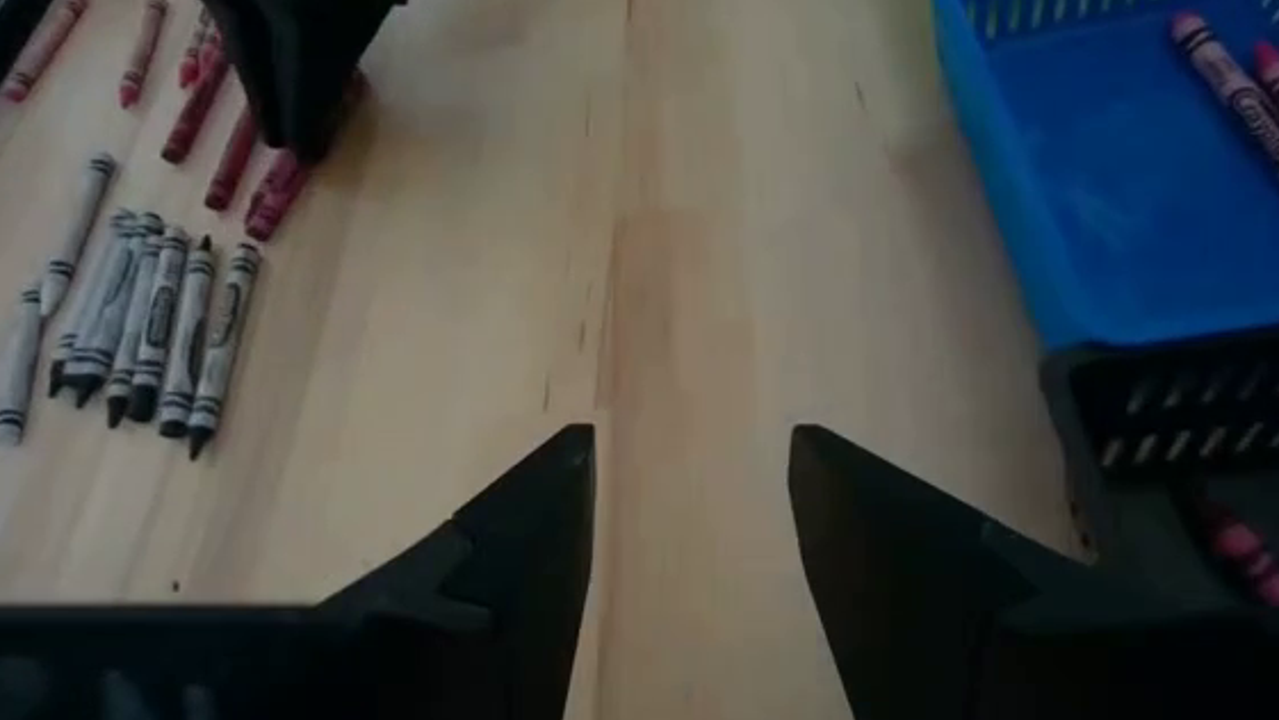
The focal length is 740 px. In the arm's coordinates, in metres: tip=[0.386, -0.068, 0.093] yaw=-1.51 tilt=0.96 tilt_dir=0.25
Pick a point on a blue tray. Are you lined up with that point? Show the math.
Blue tray: at (1168, 249)
Going straight down, the gripper lands at: (777, 613)
Error right in the picture ≈ 0.115 m
Error up in the picture ≈ 0.085 m
Picture right, in the arm's axes = (cos(yaw), sin(yaw)) = (cos(-1.51), sin(-1.51)) = (0.061, -0.998)
Picture up, in the arm's axes = (-sin(yaw), cos(yaw)) = (0.998, 0.061)
Move = error right × picture right + error up × picture up = 0.115 × (0.061, -0.998) + 0.085 × (0.998, 0.061) = (0.092, -0.110) m
New position = tip + move = (0.386, -0.068) + (0.092, -0.110) = (0.478, -0.178) m
Distance to move = √(0.092² + (-0.110)²) = 0.143 m
Lined up (within 0.02 m)? 0.143 ≥ 0.02, so no
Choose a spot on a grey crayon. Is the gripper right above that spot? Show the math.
Grey crayon: at (174, 406)
Going straight down, the gripper lands at: (777, 613)
Error right in the picture ≈ -0.207 m
Error up in the picture ≈ 0.081 m
Picture right, in the arm's axes = (cos(yaw), sin(yaw)) = (cos(-1.51), sin(-1.51)) = (0.061, -0.998)
Picture up, in the arm's axes = (-sin(yaw), cos(yaw)) = (0.998, 0.061)
Move = error right × picture right + error up × picture up = -0.207 × (0.061, -0.998) + 0.081 × (0.998, 0.061) = (0.068, 0.212) m
New position = tip + move = (0.386, -0.068) + (0.068, 0.212) = (0.454, 0.144) m
Distance to move = √(0.068² + 0.212²) = 0.223 m
Lined up (within 0.02 m)? 0.223 ≥ 0.02, so no
